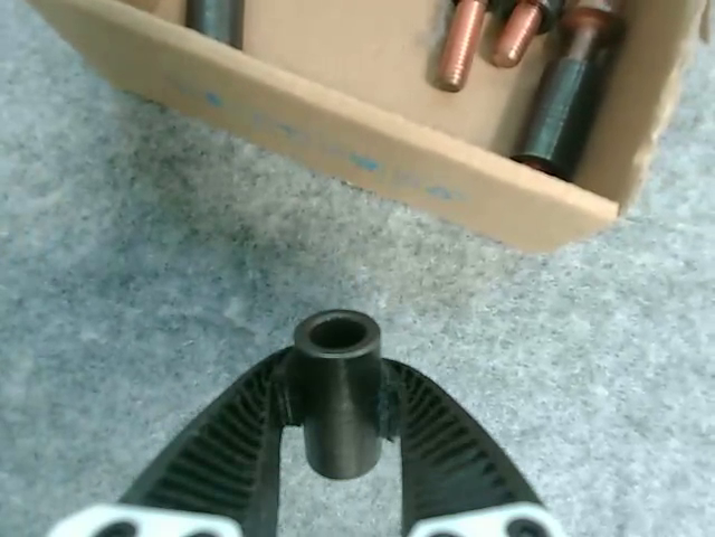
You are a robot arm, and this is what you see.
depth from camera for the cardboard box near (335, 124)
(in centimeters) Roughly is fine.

12 centimeters

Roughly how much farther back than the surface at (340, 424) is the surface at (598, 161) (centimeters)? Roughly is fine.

3 centimeters

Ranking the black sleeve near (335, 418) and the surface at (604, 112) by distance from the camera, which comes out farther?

The surface at (604, 112)

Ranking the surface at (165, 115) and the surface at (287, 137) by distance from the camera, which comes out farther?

The surface at (165, 115)

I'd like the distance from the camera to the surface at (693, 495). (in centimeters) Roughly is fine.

16 centimeters

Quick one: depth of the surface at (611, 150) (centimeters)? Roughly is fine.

13 centimeters

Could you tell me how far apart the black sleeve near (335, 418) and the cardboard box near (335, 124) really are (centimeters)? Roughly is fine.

7 centimeters

